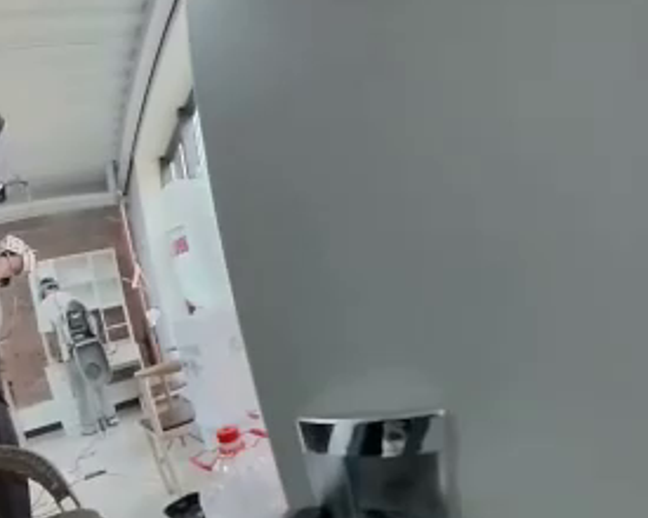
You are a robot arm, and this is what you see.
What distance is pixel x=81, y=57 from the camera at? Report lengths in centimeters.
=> Approximately 234.1 centimeters.
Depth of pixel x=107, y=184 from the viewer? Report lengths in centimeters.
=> It's about 412.8 centimeters away.
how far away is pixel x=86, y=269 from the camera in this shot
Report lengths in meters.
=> I'd say 3.863 meters.
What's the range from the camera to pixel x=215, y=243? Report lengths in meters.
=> Roughly 1.283 meters from the viewpoint.
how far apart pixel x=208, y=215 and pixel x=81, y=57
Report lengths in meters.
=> Looks like 2.237 meters.
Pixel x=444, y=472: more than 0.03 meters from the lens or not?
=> yes
